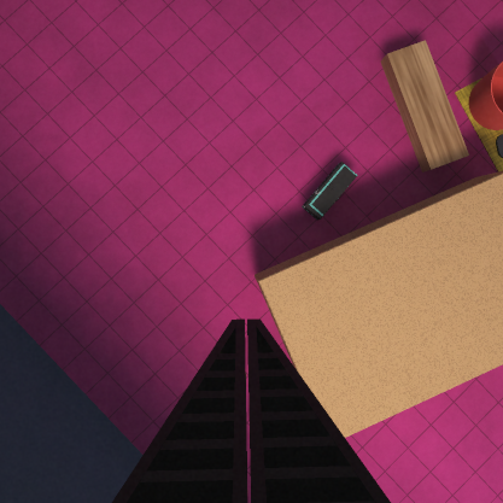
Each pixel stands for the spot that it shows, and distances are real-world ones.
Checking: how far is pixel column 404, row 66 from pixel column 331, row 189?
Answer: 0.137 m
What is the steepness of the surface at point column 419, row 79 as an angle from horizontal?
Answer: 0 deg
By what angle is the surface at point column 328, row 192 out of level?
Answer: 1 deg
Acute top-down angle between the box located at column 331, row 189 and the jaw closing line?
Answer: 48 deg
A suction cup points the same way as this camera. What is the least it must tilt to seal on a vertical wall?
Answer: 87 deg
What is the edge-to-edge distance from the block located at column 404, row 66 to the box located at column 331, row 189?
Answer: 0.067 m
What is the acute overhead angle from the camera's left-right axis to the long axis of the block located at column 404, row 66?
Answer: 70 deg
